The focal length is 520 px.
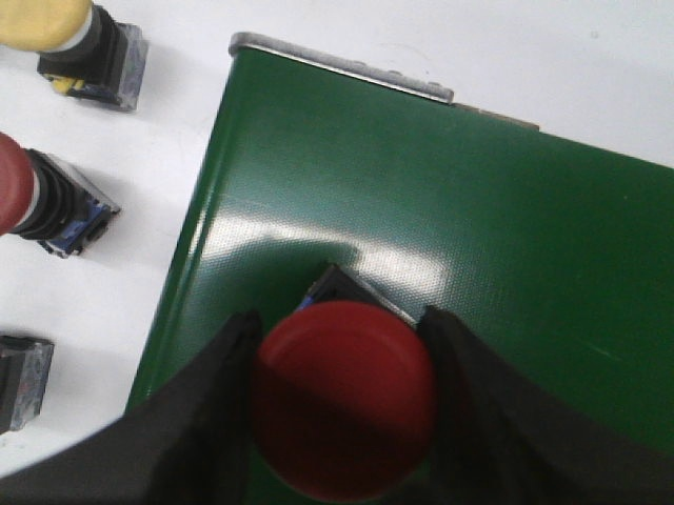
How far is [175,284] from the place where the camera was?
17.4 cm

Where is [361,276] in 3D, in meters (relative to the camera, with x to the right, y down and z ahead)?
(0.008, 0.016, 0.175)

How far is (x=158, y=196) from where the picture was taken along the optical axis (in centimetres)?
24.2

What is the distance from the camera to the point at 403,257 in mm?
177

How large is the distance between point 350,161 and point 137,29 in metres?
0.125

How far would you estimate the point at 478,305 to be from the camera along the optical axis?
0.176 metres

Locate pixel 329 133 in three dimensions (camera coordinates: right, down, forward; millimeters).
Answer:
(-3, -33, 178)

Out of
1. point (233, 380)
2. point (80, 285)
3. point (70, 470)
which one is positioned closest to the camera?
point (70, 470)

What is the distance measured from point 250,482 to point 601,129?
22.2 cm

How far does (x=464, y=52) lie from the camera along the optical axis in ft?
0.837

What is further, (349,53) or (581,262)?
(349,53)

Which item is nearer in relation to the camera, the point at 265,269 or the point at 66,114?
the point at 265,269

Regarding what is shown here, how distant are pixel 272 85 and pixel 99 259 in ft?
0.405

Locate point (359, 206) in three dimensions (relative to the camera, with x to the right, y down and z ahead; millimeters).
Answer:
(7, -8, 177)

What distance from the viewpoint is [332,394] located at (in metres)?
0.102

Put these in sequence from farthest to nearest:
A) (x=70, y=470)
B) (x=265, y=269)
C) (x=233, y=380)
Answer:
1. (x=265, y=269)
2. (x=233, y=380)
3. (x=70, y=470)

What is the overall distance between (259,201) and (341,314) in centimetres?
8.0

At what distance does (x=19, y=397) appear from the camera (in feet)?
0.699

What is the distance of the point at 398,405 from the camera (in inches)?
4.02

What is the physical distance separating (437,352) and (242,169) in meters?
0.097

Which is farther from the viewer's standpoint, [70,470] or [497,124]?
[497,124]

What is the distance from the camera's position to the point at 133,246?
240 mm

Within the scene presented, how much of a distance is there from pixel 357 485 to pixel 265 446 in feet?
0.064
